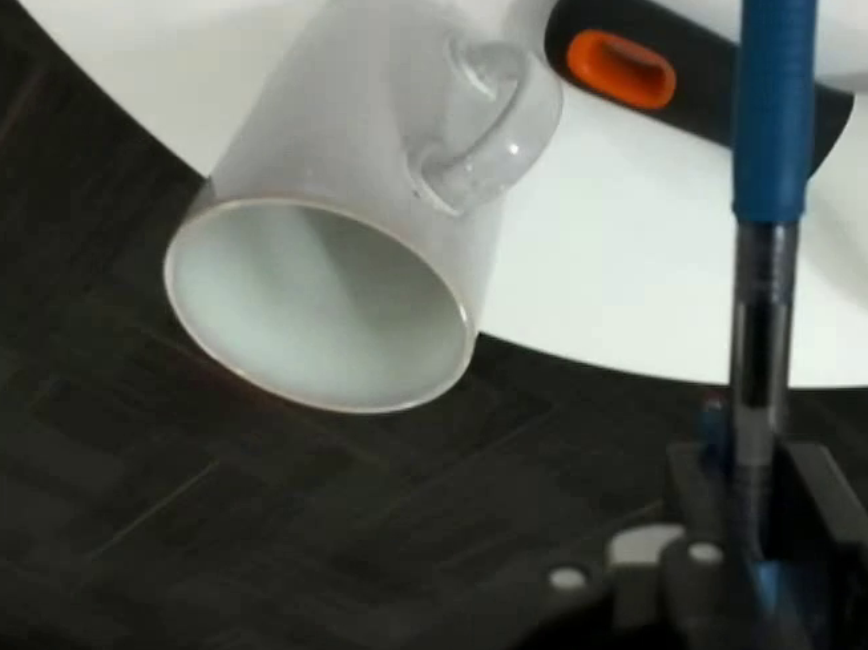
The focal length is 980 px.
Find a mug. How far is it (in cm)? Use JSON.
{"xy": [360, 110], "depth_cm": 28.0}
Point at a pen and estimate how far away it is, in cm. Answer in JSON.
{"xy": [772, 97], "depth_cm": 13.8}
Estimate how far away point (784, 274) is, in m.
0.146
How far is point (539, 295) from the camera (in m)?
0.442
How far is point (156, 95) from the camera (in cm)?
37.8
